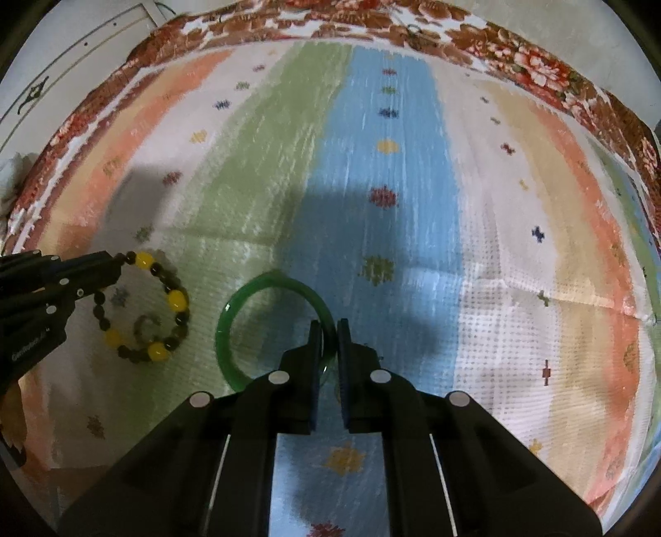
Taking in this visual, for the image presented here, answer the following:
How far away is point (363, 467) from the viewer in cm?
11.0

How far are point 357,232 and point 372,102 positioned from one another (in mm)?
171

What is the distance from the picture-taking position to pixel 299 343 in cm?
14.1

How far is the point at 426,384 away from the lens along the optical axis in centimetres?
12.9

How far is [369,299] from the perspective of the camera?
0.151 meters

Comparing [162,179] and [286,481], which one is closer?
[286,481]

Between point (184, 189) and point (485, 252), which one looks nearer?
point (485, 252)

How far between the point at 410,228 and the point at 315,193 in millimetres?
72

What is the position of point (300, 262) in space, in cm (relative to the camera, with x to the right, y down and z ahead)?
(-1.9, -0.3, 16.0)

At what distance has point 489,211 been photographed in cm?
17.4

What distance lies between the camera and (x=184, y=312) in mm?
146

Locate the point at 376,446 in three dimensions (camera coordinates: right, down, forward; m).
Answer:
(0.026, 0.101, 0.115)

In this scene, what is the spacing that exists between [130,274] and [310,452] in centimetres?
18.3

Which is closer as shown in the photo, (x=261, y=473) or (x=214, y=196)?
(x=261, y=473)

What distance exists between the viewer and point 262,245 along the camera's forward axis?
0.541ft

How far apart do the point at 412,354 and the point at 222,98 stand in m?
0.338

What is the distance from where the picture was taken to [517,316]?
141 mm
